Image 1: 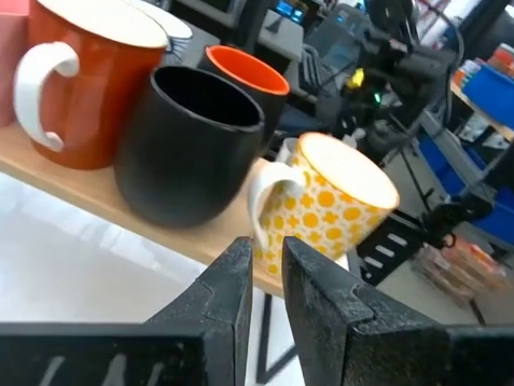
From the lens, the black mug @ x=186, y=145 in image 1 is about 22 centimetres away.
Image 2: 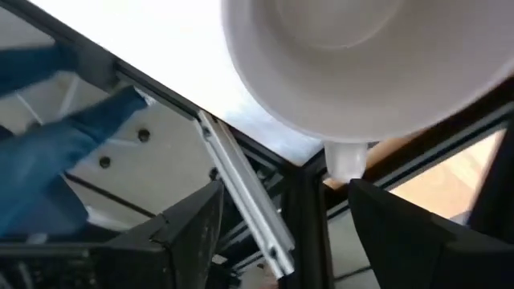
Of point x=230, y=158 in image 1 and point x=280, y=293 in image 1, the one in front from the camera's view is point x=230, y=158 in image 1.
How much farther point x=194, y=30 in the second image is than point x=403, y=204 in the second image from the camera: 11 centimetres.
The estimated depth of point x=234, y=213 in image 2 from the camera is 35 centimetres.
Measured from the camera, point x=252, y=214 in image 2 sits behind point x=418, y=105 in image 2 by 10 centimetres.
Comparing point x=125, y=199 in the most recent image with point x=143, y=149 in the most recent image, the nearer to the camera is point x=143, y=149 in the most recent image.
